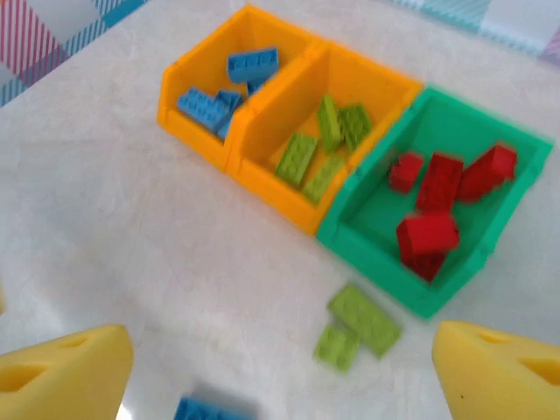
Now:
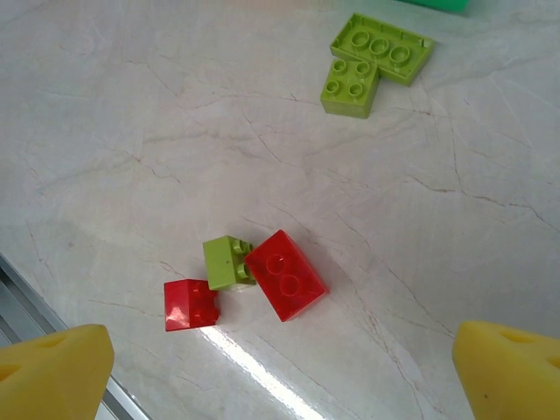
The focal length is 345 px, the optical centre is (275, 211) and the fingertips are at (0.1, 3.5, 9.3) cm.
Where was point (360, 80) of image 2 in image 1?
[345, 352]
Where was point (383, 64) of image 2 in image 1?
[363, 332]
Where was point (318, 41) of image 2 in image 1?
[315, 291]
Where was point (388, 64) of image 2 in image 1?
[366, 335]
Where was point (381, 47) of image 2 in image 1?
[363, 318]
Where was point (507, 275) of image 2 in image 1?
out of view
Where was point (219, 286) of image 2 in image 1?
out of view
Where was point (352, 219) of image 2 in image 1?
out of view
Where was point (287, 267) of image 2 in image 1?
out of view
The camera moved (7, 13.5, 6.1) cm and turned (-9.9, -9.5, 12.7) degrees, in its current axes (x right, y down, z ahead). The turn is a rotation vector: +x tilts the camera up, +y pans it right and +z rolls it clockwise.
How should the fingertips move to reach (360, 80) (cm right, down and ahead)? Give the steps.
In image 1: (345, 352)
Lens distortion: small
Corrected for the turn = (345, 352) rotated by (9.9, 9.5, -12.7) degrees = (425, 268)
Shift in y = 268 - 80 = 188 px
Pixels from centre = 268 - 211 = 57 px
Depth = (focal length × move down - pixels from centre × move ahead) / shift = (345 × 13.5 - 57 × 6.1) / 188 = (4657.5 - 347.7) / 188 = 4309.8 / 188 = 22.9 cm
Right of the camera = (x - centre x) × depth / focal length = (360 - 275) × 22.9 / 345 = 5.6 cm
Down from the camera = (y - centre y) × depth / focal length = (80 - 211) × 22.9 / 345 = -8.7 cm
Offset = (right, down, depth) - fingertips = (5.6, -8.7, 22.9) - (0.1, 3.5, 9.3) = (5.5, -12.2, 13.6) cm
Between the fingers? no
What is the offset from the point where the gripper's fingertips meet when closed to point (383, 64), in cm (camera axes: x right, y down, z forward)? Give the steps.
In image 1: (363, 332)
Lens distortion: small
Corrected for the turn = (363, 332) rotated by (9.9, 9.5, -12.7) degrees = (441, 245)
Shift in y = 245 - 64 = 181 px
Pixels from centre = 245 - 211 = 34 px
Depth = (focal length × move down - pixels from centre × move ahead) / shift = (345 × 13.5 - 34 × 6.1) / 181 = (4657.5 - 207.4) / 181 = 4450.1 / 181 = 24.6 cm
Right of the camera ≈ 7.8 cm
Down from the camera ≈ -10.6 cm
Offset = (right, down, depth) - fingertips = (7.8, -10.6, 24.6) - (0.1, 3.5, 9.3) = (7.7, -14.1, 15.3) cm
Between the fingers? no
